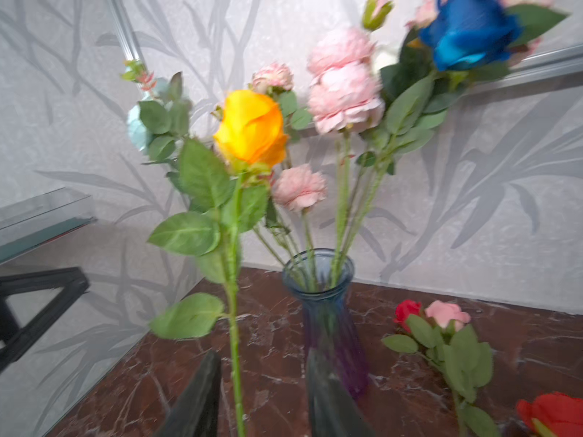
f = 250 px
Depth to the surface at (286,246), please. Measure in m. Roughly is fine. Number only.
0.37
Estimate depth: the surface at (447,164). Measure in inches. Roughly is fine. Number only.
19
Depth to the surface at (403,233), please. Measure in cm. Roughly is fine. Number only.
58
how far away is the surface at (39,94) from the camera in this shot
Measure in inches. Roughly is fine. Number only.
19
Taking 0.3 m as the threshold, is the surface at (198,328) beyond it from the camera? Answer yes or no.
No.
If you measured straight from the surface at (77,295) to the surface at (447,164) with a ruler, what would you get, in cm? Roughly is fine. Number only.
57
